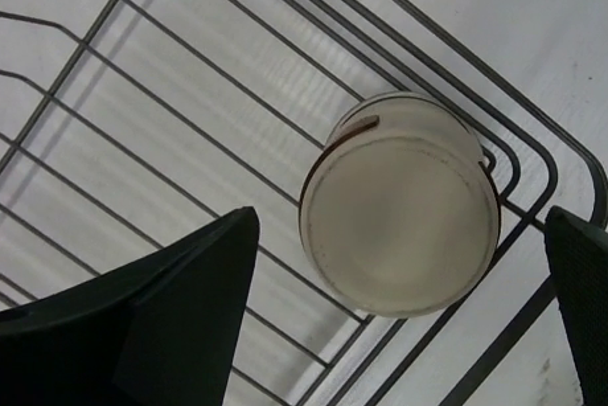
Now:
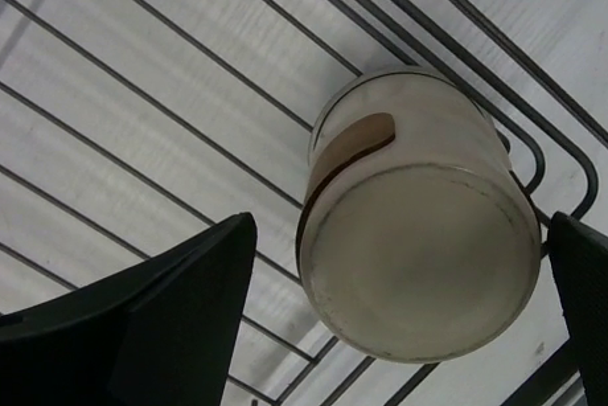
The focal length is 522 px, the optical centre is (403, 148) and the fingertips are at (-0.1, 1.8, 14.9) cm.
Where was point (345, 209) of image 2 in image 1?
[334, 176]
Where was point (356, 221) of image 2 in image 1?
[343, 186]
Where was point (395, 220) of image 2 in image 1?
[374, 185]
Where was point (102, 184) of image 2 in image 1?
[152, 205]
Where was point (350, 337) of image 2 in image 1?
[342, 291]
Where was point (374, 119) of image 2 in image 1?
[365, 118]
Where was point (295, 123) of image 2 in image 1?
[312, 145]
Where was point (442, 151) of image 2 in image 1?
[411, 129]
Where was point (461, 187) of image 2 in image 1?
[425, 156]
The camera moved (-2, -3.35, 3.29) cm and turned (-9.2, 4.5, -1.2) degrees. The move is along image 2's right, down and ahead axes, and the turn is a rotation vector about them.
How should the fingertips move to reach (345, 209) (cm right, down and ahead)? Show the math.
Same point in image 1: (334, 176)
Lens distortion: small
Corrected for the turn = (334, 176) rotated by (9.2, -4.5, 1.2) degrees = (292, 90)
Parallax in y = 90 - 209 = -119 px
Pixels from centre = 90 - 148 = -58 px
Depth = (focal length × move down - pixels from centre × move ahead) / parallax = (522 × (-3.35) - (-58) × 3.29) / (-119) = (-1748.7 - (-190.82)) / (-119) = -1557.88 / (-119) = 13.1 cm
Right of the camera = (x - centre x) × depth / focal length = (345 - 403) × 13.1 / 522 = -1.5 cm
Down from the camera = (y - centre y) × depth / focal length = (209 - 148) × 13.1 / 522 = 1.5 cm
Offset = (right, down, depth) - fingertips = (-1.5, 1.5, 13.1) - (-0.1, 1.8, 14.9) = (-1.4, -0.3, -1.8) cm
Between the fingers? maybe
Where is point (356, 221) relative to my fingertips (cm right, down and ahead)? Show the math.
Same point in image 1: (343, 186)
Lens distortion: small
Corrected for the turn = (343, 186) rotated by (9.2, -4.5, 1.2) degrees = (301, 100)
Parallax in y = 100 - 221 = -121 px
Pixels from centre = 100 - 148 = -48 px
Depth = (focal length × move down - pixels from centre × move ahead) / parallax = (522 × (-3.35) - (-48) × 3.29) / (-121) = (-1748.7 - (-157.92)) / (-121) = -1590.78 / (-121) = 13.1 cm
Right of the camera = (x - centre x) × depth / focal length = (356 - 403) × 13.1 / 522 = -1.2 cm
Down from the camera = (y - centre y) × depth / focal length = (221 - 148) × 13.1 / 522 = 1.8 cm
Offset = (right, down, depth) - fingertips = (-1.2, 1.8, 13.1) - (-0.1, 1.8, 14.9) = (-1.1, 0.0, -1.8) cm
Between the fingers? maybe
